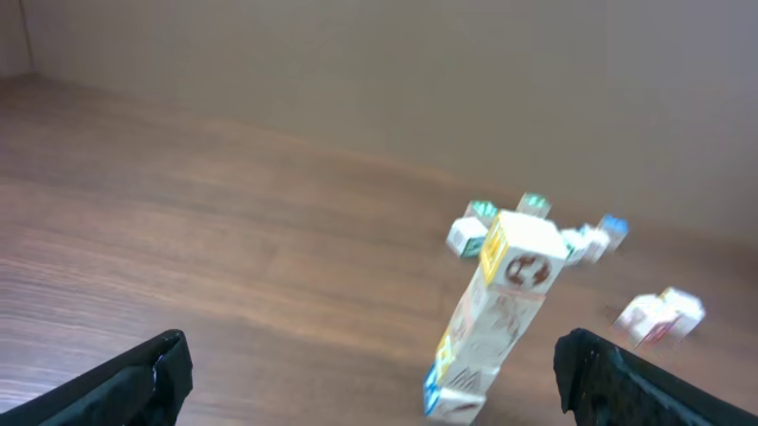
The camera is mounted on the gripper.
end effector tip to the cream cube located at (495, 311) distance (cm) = 13
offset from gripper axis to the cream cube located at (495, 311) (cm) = right: 6 and down: 7
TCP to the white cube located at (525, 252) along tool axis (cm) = 9
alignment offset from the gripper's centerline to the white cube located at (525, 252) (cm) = right: 7 and down: 3
